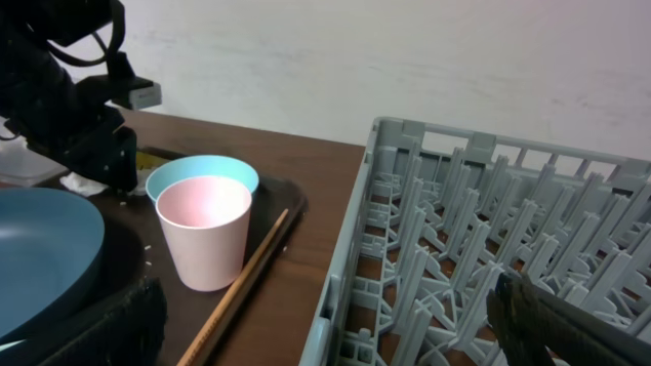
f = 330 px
Which lies at the greater depth: the point at (485, 262) or the point at (378, 145)?
point at (378, 145)
For the log: distance between the point at (149, 166) and the point at (608, 61) (centimeters)?
67.8
what depth is the point at (640, 114) at
Measure in centimeters.
52.2
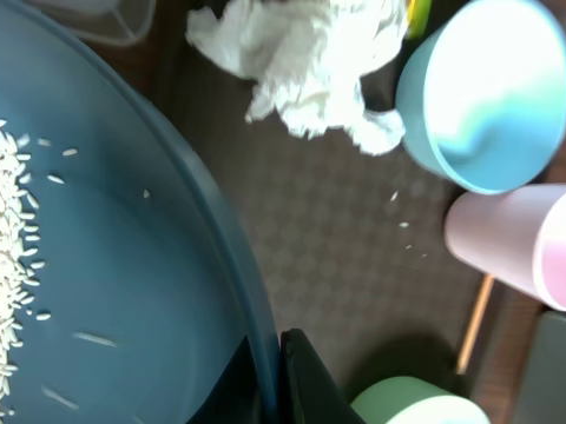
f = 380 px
Which lies at the greater depth: the point at (481, 80) or the point at (34, 72)?
point at (481, 80)
For the log: distance between the point at (260, 306) and the point at (481, 80) (centimeters)?
28.2
what depth is the point at (399, 352) at
Measure in centimeters.
30.1
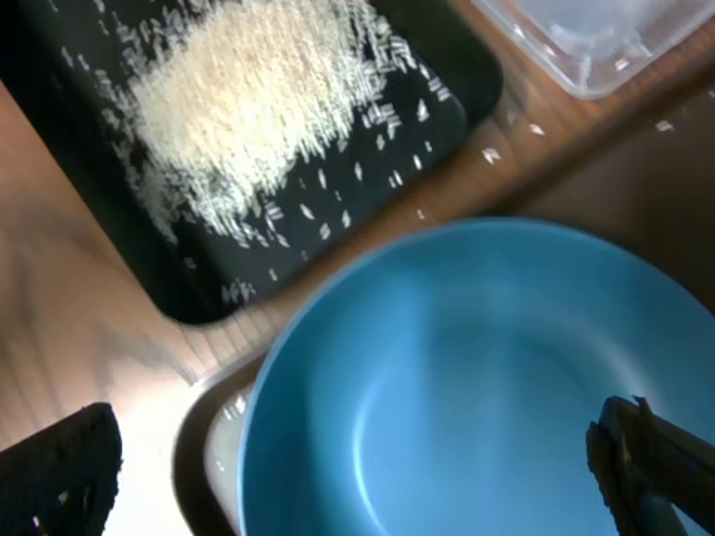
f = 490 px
For the log: distance between the point at (207, 298) and the point at (51, 177) (centimeters)?
11.5
what depth is the point at (207, 298) at
Measure in centimeters.
24.5
